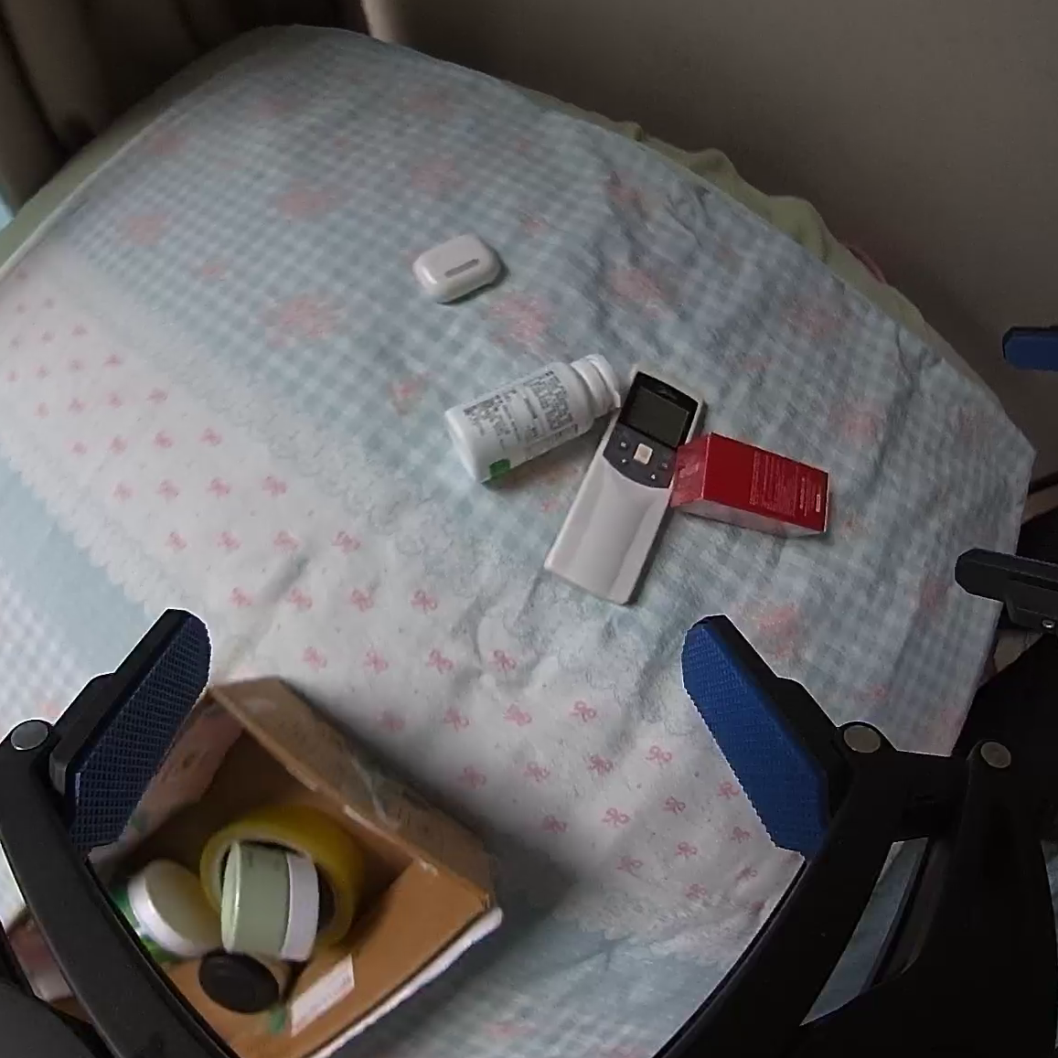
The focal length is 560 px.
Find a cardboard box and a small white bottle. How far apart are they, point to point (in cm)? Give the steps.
Cardboard box: pixel (730, 481), depth ≈ 31.6 cm
Small white bottle: pixel (557, 402), depth ≈ 34.5 cm
Offset in the image plane ≈ 11.6 cm
Depth offset = 34.5 − 31.6 = 2.9 cm
Total distance = √(offset in the image plane² + depth offset²) = √(11.6² + 2.9²) = 12.0 cm
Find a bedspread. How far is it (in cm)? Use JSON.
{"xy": [197, 394], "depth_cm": 38.7}
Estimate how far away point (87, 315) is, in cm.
41.4
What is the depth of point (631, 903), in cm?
26.8
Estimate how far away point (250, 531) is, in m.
0.355
